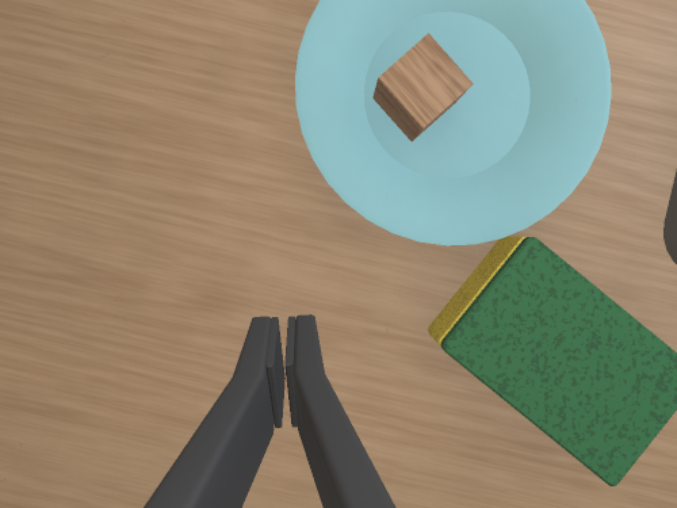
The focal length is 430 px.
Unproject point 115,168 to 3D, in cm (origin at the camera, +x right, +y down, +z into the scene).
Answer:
(-10.9, -4.2, 21.2)

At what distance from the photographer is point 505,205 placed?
7.89 inches

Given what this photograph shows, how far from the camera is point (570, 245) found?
0.704ft

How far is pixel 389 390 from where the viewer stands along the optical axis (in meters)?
0.22

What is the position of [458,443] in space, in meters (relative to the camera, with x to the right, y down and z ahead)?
(0.059, 0.093, 0.220)

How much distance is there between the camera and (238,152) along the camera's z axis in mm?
212

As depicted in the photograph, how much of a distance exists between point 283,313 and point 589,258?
0.508 feet

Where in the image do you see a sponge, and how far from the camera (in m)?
(563, 355), 0.183 m

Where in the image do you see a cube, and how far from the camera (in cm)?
[420,87], 17.8 cm

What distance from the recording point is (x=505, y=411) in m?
0.22

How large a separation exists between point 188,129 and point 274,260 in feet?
0.25

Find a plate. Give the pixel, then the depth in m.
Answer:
(498, 122), 0.207 m

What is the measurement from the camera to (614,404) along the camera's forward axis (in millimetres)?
185

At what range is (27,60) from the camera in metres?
0.21

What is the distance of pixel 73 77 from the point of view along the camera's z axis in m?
0.21

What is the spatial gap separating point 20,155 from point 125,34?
7.8 centimetres
